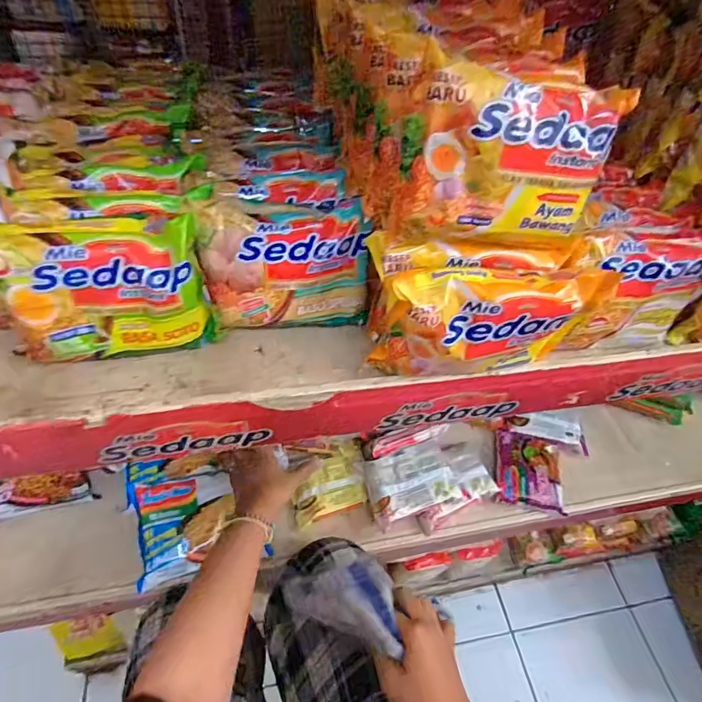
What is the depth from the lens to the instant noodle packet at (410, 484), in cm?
68.3
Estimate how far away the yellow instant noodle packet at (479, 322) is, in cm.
31.7
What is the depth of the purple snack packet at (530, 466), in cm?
74.1
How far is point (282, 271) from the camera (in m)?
0.335
